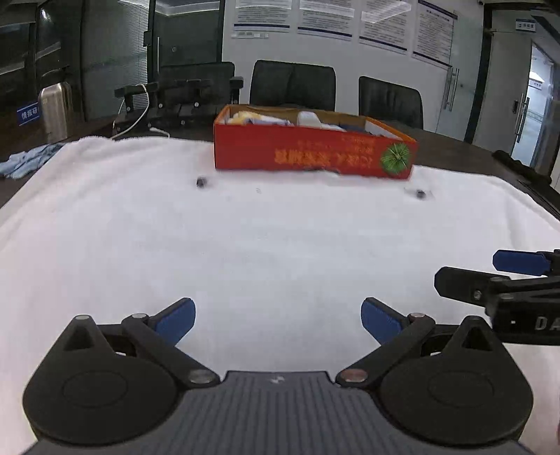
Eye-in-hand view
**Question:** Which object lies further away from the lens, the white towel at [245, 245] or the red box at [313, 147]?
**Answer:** red box

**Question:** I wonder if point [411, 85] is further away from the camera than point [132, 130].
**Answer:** yep

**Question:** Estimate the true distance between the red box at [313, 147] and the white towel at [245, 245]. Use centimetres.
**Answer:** 19.8

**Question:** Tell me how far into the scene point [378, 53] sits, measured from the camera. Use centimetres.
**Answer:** 223.7

